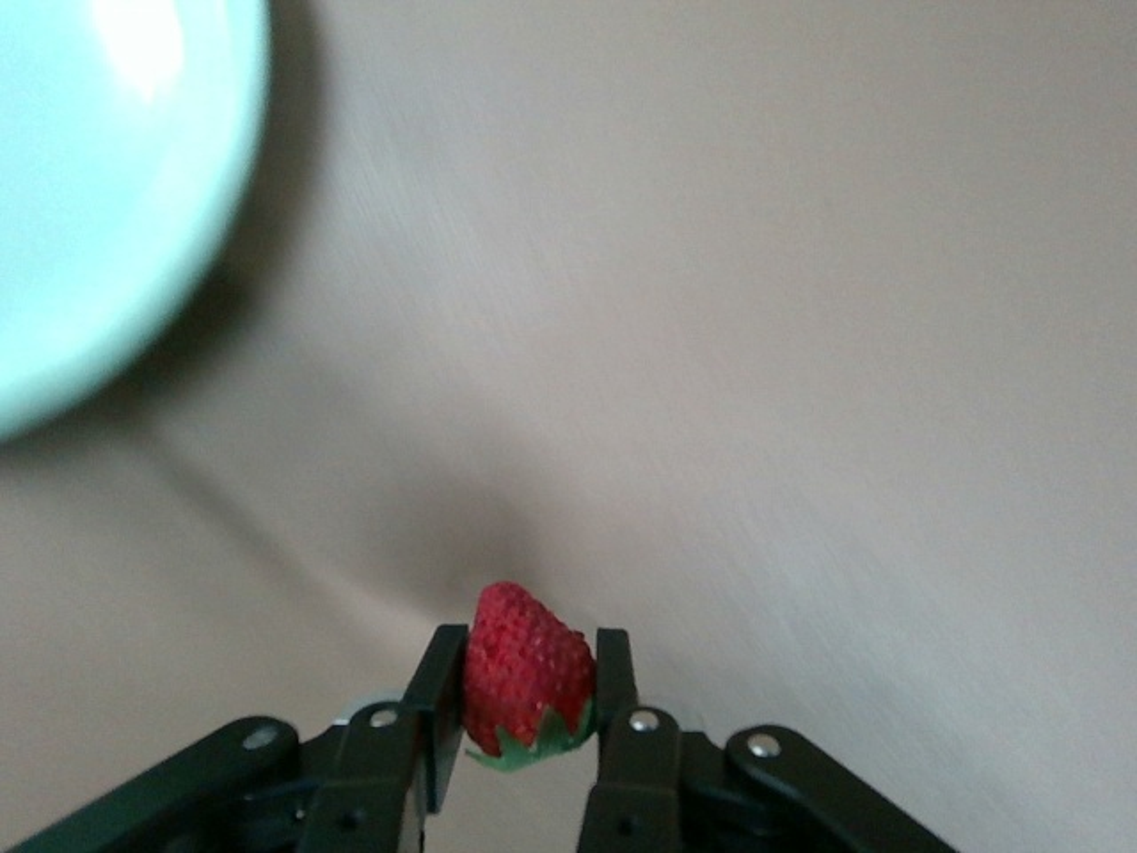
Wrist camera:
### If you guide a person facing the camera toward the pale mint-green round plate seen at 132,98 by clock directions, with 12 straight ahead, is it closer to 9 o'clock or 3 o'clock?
3 o'clock

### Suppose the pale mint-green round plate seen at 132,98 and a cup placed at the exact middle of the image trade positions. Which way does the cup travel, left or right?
Left

